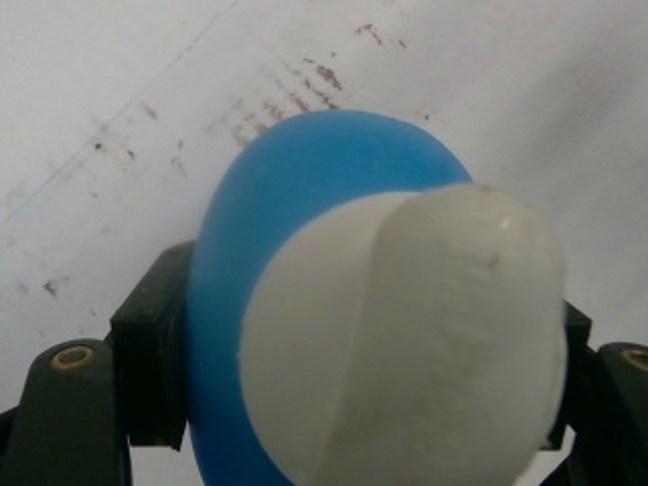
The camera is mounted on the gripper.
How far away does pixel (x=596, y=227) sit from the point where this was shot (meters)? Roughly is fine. 0.25
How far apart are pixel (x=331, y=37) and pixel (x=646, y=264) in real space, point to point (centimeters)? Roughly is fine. 21
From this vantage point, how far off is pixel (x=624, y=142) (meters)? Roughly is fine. 0.26
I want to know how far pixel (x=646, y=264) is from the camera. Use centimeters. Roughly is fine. 26
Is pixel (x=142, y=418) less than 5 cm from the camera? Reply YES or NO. NO.
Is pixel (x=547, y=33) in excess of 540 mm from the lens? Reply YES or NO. NO.
